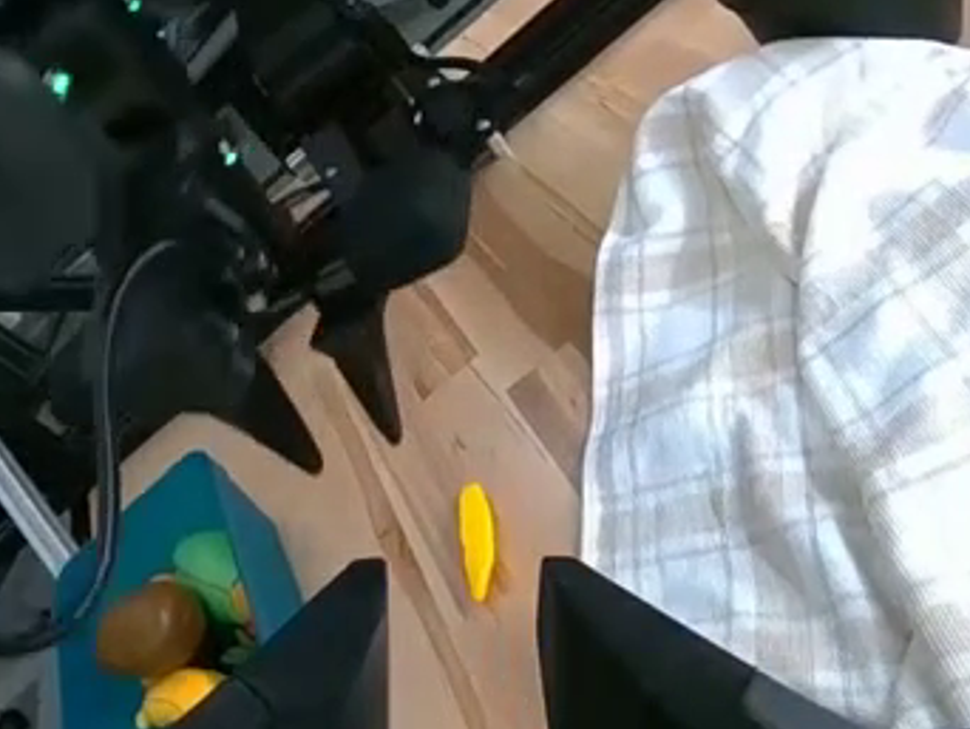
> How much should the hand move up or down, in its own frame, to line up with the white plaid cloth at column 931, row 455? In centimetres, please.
6.6 cm down.
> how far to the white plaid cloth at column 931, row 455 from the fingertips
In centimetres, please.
28.9 cm.
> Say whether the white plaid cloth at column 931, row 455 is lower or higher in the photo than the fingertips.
Higher.
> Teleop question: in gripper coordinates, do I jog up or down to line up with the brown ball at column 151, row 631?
Down.
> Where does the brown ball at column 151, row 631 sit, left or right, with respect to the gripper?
Left.
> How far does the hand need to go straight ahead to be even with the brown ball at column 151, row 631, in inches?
12.4 in.
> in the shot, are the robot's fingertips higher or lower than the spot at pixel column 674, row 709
Higher.
